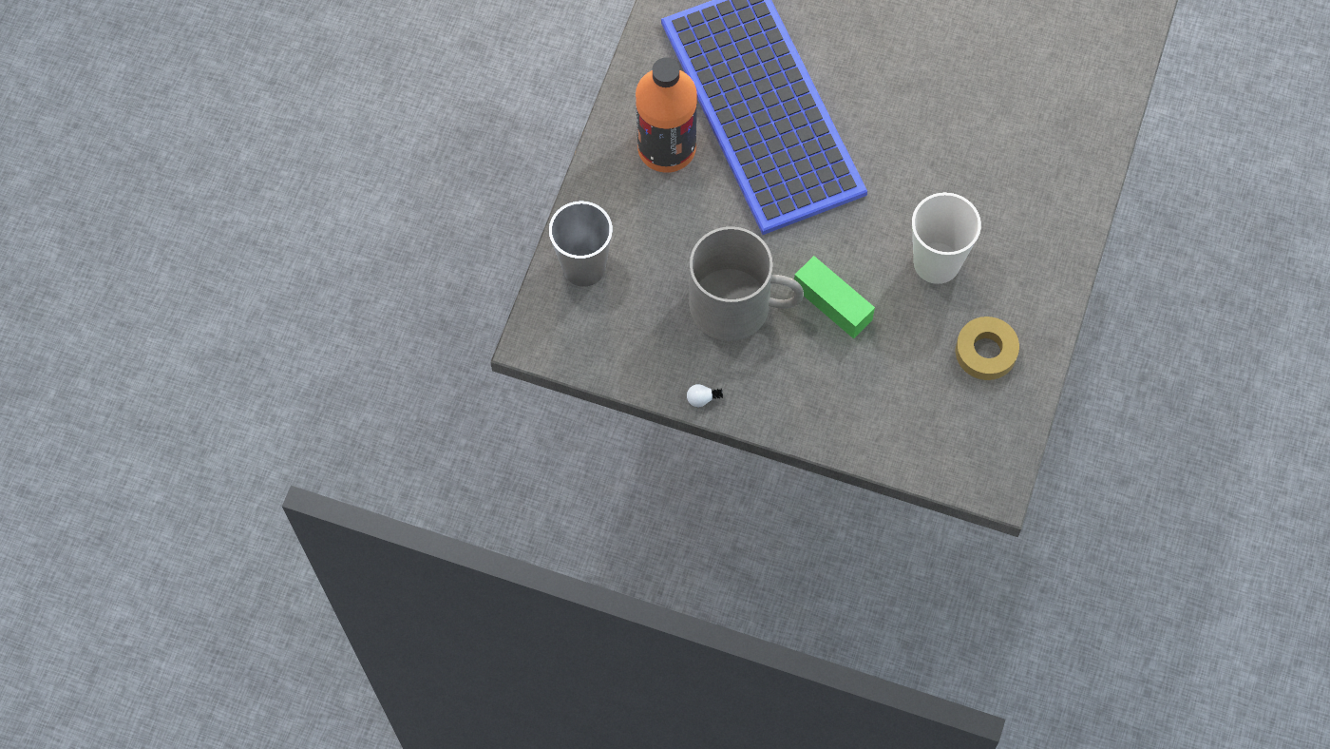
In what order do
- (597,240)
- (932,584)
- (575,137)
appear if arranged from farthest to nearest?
(575,137) > (932,584) > (597,240)

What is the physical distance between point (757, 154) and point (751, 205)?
6.4 centimetres

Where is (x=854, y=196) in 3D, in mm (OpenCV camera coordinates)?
(216, -203, 2584)

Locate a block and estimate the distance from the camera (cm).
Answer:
(834, 297), 251.1 cm

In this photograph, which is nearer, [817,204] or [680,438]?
[817,204]

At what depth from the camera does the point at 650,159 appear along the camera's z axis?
259.2cm

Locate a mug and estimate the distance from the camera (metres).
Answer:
[734,284], 2.552 metres

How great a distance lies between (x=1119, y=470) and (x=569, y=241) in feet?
3.174

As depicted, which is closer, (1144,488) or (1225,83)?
(1144,488)

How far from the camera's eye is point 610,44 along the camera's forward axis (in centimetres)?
337.6

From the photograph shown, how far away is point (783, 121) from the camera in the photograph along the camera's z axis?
261.6 cm

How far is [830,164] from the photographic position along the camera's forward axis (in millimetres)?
2597

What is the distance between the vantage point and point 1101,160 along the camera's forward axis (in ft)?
8.572

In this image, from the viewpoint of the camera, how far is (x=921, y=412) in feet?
8.190

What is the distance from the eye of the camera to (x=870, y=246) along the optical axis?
257.3cm

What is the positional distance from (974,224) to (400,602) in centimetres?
79.7

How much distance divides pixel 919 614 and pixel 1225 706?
417 mm

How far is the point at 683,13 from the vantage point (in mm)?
2674

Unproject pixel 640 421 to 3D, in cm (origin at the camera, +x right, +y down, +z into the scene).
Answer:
(-3.4, 6.5, 314.7)
